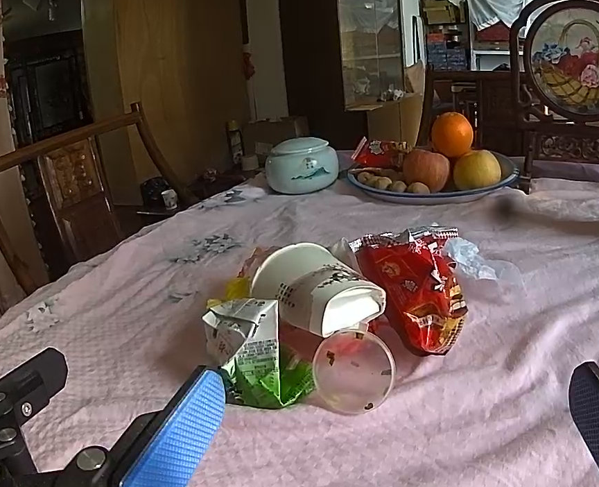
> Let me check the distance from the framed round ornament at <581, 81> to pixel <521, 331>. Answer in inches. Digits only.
19.7
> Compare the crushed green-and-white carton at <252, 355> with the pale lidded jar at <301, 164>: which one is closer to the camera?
crushed green-and-white carton
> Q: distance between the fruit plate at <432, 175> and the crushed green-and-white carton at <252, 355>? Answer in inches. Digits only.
18.5
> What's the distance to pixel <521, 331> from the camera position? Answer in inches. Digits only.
12.6
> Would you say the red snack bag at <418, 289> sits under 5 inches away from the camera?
No.
